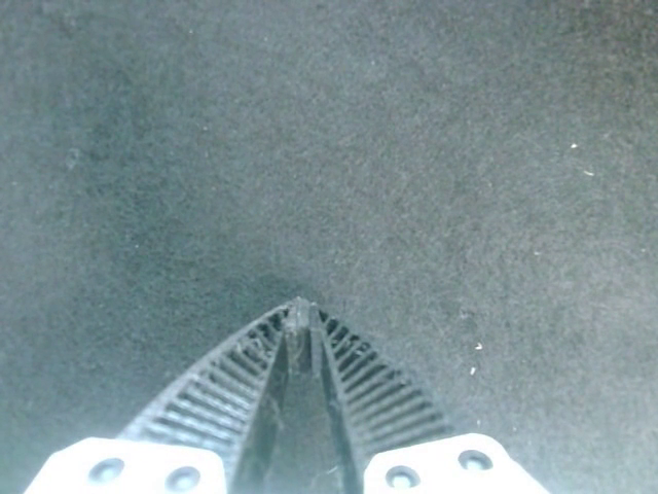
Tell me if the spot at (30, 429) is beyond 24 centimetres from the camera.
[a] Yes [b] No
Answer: [b] No
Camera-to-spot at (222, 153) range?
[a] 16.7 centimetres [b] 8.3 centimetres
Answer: [a] 16.7 centimetres
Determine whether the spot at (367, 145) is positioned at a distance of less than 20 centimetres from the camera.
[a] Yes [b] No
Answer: [a] Yes
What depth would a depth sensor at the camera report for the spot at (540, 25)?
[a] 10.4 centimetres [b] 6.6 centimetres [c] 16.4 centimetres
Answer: [c] 16.4 centimetres
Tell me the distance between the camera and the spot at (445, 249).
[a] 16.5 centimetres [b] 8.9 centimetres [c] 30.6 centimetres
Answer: [a] 16.5 centimetres
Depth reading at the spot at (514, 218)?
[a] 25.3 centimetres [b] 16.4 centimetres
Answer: [b] 16.4 centimetres
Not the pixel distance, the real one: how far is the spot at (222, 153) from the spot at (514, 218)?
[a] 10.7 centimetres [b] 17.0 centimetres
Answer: [a] 10.7 centimetres
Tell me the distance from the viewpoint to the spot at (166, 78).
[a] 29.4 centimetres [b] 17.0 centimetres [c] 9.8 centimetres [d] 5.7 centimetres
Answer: [b] 17.0 centimetres
